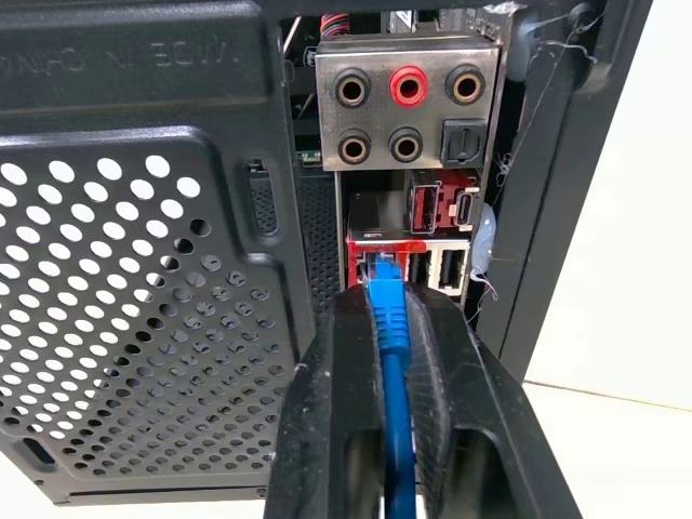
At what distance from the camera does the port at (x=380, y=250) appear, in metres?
approximately 0.11 metres
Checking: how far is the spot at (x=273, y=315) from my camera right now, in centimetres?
approximately 12 centimetres
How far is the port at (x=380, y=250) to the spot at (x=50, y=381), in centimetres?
approximately 11 centimetres
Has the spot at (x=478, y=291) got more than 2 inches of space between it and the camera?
yes
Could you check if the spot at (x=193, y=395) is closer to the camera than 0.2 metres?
yes
